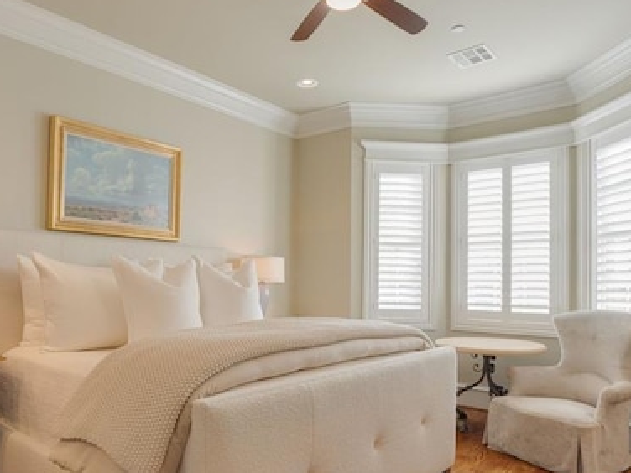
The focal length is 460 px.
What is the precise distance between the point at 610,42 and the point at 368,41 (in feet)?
5.46

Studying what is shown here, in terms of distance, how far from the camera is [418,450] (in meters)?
2.25

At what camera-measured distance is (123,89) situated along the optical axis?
347 cm

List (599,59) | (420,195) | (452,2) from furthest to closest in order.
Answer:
(420,195) → (599,59) → (452,2)

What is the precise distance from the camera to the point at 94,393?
5.04 feet

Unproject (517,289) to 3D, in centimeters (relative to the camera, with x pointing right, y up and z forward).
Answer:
(175, -48, 416)

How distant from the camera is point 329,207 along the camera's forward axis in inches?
184

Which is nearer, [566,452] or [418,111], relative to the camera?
[566,452]

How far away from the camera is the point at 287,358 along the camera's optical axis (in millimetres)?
1707

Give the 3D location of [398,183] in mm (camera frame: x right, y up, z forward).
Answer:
(781, 484, 4603)

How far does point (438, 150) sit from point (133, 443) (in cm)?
398

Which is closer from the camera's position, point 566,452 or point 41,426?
point 41,426

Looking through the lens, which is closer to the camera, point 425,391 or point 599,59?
point 425,391

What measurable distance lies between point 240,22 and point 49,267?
6.38 ft

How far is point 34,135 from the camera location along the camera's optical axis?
116 inches

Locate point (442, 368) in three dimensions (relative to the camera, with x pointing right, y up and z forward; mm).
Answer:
(669, -712, 2467)

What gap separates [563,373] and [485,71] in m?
2.35

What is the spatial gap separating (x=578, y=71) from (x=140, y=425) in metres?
4.08

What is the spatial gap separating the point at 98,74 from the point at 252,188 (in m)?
1.64

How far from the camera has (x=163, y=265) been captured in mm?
3000

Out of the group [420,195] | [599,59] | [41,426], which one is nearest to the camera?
[41,426]

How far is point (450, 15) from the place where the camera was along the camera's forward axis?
10.2 ft

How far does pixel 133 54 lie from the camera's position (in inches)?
136
